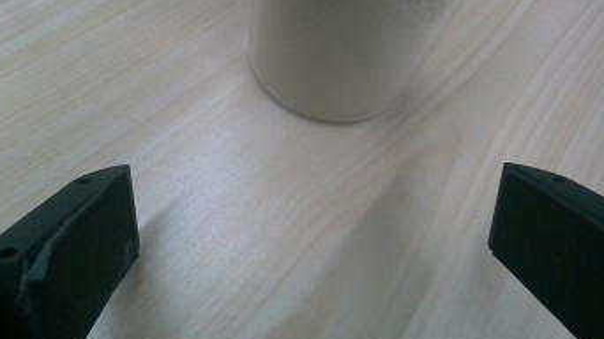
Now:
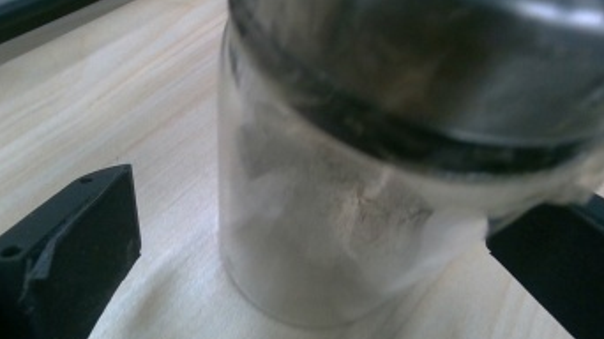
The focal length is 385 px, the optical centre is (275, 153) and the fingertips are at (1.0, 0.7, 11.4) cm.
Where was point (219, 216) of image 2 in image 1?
[250, 39]
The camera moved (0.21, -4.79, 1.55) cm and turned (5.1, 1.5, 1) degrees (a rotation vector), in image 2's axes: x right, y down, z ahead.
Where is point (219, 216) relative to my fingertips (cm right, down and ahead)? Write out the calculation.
Same point in image 1: (250, 39)
Lens distortion: small
Without the rotation = (250, 39) rotated by (-5.1, -1.5, -1) degrees = (239, 76)
Parallax in y = 76 − 216 = -140 px
Pixels from centre = 76 − 153 = -77 px
Depth = (focal length × move down − pixels from centre × move ahead) / parallax = (385 × (-4.79) − (-77) × 1.55) / (-140) = (-1844.15 − (-119.35)) / (-140) = -1724.8 / (-140) = 12.3 cm
Right of the camera = (x − centre x) × depth / focal length = (219 − 275) × 12.3 / 385 = -1.8 cm
Down from the camera = (y − centre y) × depth / focal length = (216 − 153) × 12.3 / 385 = 2.0 cm
Offset = (right, down, depth) − fingertips = (-1.8, 2.0, 12.3) − (1.0, 0.7, 11.4) = (-2.8, 1.3, 0.9) cm
Between the fingers? maybe
